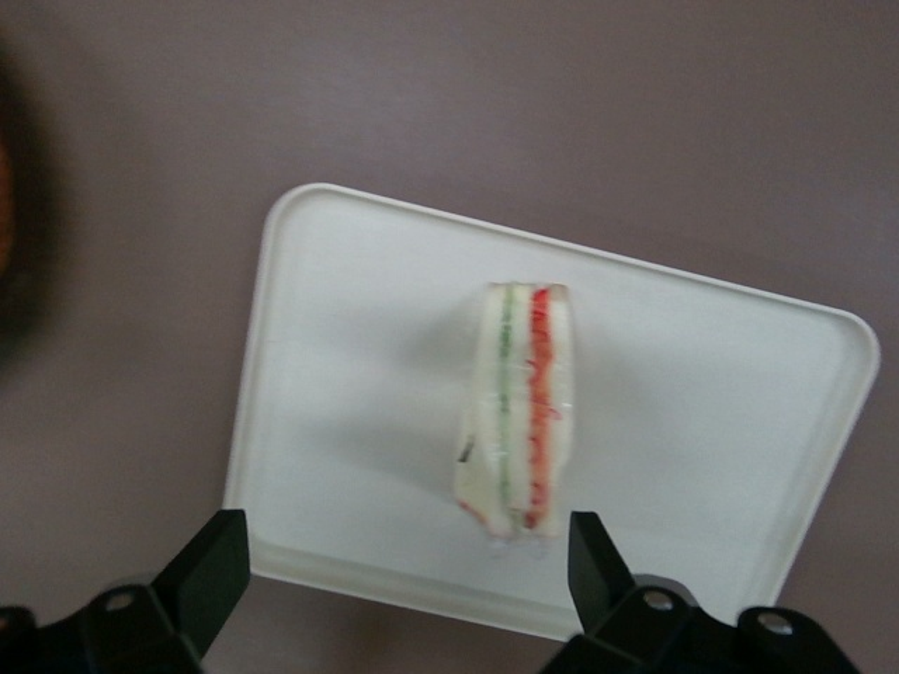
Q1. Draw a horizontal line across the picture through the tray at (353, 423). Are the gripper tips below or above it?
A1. below

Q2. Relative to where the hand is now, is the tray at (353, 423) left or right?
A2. left

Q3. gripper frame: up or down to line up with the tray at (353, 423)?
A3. down

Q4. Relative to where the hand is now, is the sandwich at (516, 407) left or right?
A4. right

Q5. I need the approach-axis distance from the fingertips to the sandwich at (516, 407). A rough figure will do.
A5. approximately 85 mm

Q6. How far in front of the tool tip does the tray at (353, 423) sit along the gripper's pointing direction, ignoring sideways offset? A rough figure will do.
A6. approximately 190 mm

